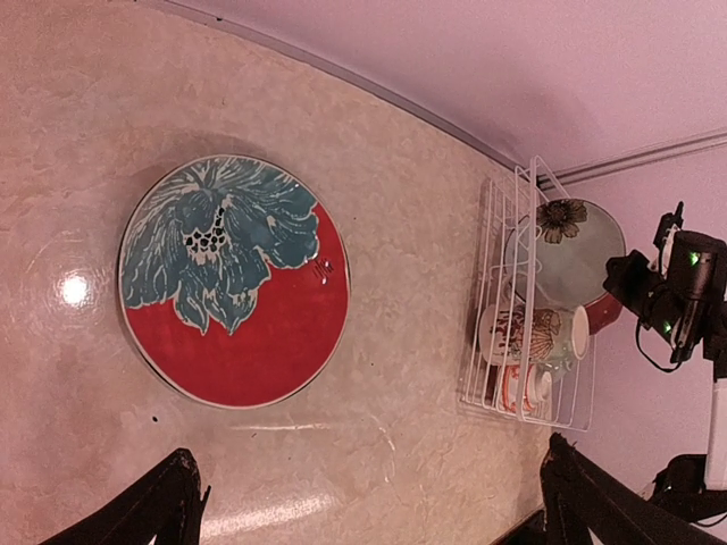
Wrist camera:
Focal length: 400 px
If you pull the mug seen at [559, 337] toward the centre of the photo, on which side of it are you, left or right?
left
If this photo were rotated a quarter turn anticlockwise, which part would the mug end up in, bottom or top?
top
